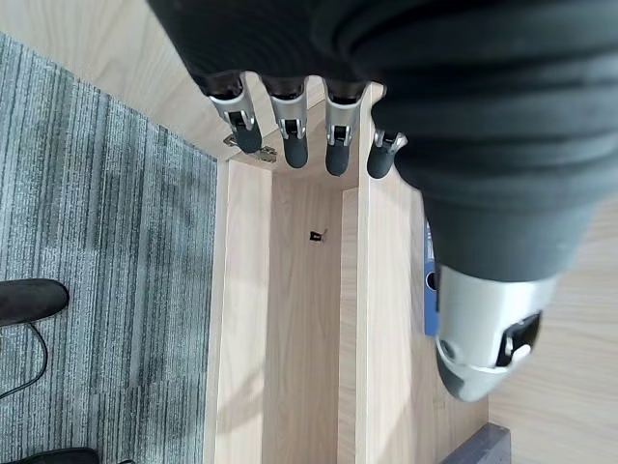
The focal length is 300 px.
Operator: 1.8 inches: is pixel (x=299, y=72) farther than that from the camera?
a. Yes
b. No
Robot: a.
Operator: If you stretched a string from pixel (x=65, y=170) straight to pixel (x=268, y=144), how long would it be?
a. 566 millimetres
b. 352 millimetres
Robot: b.
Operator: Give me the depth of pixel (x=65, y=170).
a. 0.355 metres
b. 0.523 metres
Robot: b.
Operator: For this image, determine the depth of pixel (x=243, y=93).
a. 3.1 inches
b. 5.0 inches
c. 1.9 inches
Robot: b.
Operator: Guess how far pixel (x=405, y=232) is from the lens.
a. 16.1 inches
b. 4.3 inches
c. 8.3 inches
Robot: a.
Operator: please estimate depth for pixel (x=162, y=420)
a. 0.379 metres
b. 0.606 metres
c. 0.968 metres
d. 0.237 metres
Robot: b.
